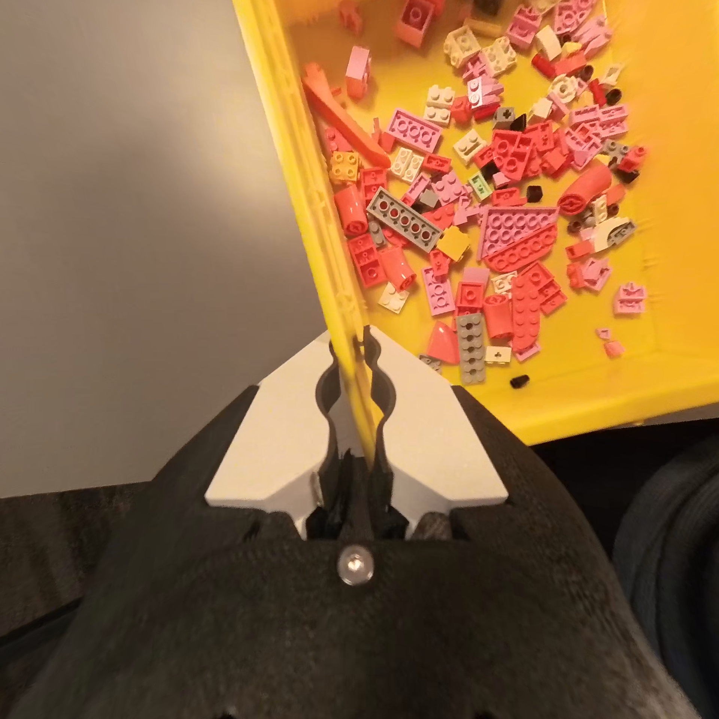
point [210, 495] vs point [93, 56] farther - point [93, 56]
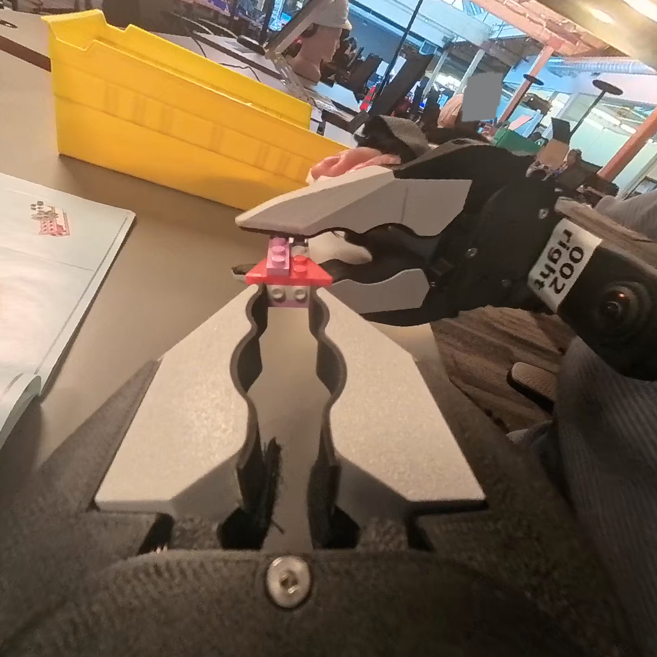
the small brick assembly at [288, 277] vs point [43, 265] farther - point [43, 265]
